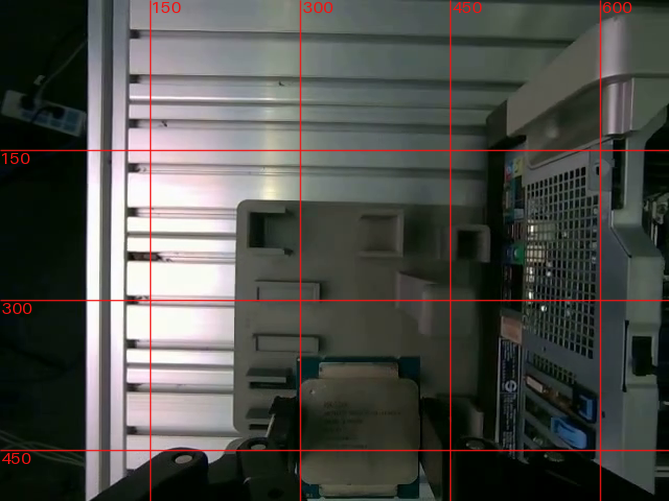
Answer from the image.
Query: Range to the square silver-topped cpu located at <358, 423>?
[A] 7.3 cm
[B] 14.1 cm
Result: B
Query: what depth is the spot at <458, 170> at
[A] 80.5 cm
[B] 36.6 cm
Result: B
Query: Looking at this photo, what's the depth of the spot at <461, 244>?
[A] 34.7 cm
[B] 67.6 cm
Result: A
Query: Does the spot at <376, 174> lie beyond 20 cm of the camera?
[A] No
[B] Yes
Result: B
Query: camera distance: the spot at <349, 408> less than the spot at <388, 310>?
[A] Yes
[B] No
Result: A
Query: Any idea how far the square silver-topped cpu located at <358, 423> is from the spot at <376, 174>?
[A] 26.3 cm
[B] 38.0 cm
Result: A
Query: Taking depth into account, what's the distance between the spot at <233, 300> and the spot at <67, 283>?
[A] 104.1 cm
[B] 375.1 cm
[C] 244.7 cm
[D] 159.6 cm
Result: A
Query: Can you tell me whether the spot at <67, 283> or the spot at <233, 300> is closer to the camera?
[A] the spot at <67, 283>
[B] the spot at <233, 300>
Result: B
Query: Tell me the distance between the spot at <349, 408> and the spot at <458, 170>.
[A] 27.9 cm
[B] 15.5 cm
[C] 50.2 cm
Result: A
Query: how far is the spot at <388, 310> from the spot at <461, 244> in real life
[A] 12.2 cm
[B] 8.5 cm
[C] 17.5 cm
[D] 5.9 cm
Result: B
